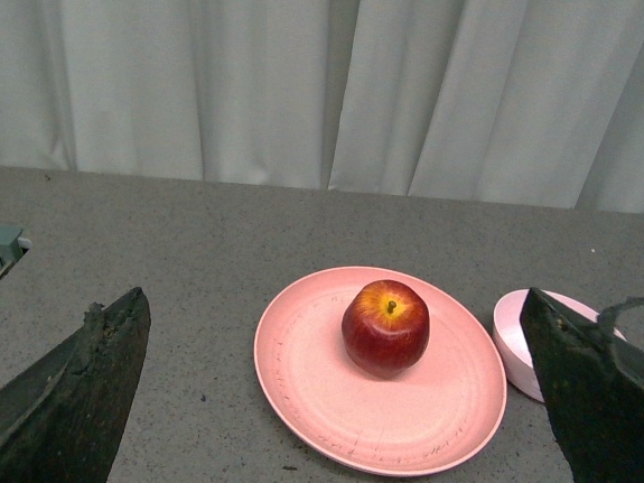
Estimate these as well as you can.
**Would the gripper be moving toward the plate @ <420, 421> if it shifted to the right?
Options: No | Yes**
Yes

**Would moving right or moving left take the gripper toward the apple @ <385, 319>?
Options: right | left**
right

**Picture-wise, does getting the apple @ <385, 319> to the plate @ <420, 421> require moving it down or up?
Options: up | down**
down

